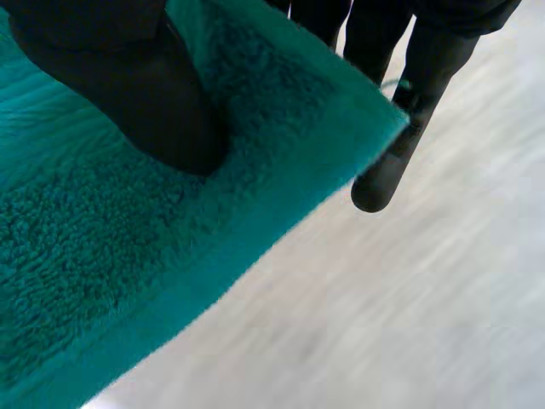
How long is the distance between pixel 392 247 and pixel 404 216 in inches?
2.17

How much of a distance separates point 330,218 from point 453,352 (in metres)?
0.312

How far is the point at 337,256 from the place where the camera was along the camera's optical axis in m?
0.524

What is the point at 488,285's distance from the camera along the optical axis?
1.866 feet

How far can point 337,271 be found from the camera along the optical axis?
0.523 meters

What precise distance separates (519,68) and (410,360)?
1.772 feet

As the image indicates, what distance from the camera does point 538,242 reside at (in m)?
0.587

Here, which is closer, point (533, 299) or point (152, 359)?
point (152, 359)

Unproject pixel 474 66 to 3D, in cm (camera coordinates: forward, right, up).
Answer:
(57.0, 35.2, 23.2)

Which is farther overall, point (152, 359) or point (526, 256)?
point (526, 256)

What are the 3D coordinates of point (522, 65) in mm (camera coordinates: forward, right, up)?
(588, 447, 242)

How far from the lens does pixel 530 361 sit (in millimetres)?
580

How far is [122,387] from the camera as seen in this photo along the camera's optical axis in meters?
0.463

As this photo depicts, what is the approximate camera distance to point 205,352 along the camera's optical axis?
48.5cm

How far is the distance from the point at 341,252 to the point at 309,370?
0.186m

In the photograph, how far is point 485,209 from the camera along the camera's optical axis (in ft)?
1.871

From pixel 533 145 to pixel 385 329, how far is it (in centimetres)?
41.8

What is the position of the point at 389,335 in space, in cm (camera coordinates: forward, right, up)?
(53.7, 19.3, -21.5)

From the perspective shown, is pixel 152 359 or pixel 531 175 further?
pixel 531 175

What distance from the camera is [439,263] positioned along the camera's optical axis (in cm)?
55.4

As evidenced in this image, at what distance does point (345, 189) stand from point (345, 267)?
4.84 inches
